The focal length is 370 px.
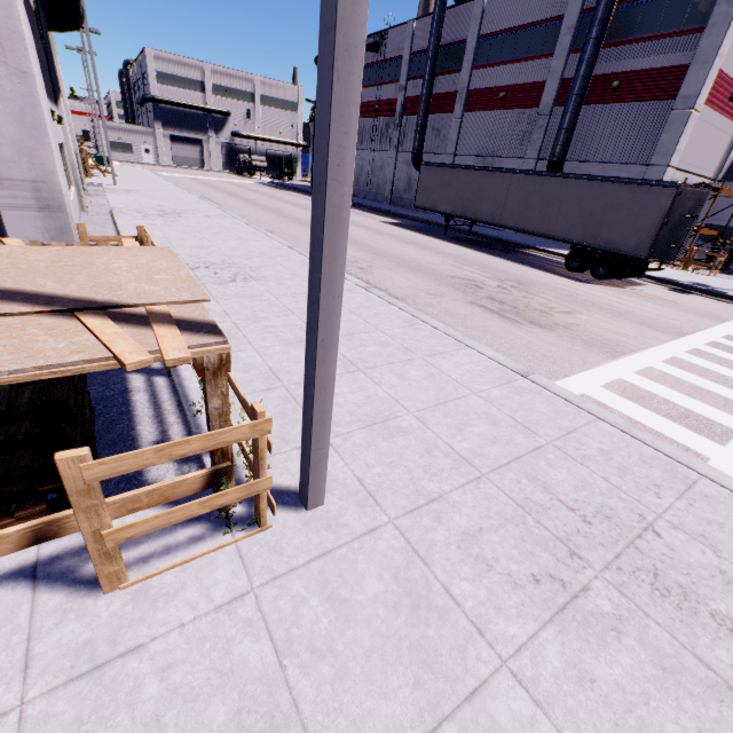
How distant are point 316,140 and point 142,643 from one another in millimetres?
3188

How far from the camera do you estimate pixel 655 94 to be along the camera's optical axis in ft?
64.5

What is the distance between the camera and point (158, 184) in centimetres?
2822

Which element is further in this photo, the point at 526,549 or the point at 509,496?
the point at 509,496

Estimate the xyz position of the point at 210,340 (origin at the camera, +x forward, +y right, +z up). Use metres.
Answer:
(2.46, -1.05, 0.17)

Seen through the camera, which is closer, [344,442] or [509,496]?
[509,496]

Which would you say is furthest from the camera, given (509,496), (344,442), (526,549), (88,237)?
(88,237)

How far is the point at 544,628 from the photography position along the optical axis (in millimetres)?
2631

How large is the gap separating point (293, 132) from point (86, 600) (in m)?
81.5

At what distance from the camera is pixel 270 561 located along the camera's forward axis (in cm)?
283

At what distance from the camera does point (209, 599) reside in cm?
254

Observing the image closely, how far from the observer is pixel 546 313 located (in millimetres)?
10672

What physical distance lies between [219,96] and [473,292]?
70150 millimetres

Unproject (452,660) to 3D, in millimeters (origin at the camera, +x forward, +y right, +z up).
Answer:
(2387, 563, -1913)

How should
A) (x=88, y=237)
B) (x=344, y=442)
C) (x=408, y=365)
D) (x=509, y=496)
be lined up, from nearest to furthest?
(x=509, y=496) < (x=344, y=442) < (x=408, y=365) < (x=88, y=237)

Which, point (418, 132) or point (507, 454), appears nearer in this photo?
point (507, 454)

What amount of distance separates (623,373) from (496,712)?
7.17 m

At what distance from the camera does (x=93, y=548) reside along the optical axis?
228cm

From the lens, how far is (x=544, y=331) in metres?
9.20

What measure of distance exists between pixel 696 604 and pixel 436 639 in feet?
7.26

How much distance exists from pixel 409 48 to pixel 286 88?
139ft

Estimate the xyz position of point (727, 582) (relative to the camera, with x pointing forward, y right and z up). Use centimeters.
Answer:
(314, 310, -185)

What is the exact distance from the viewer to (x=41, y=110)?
5.89 meters
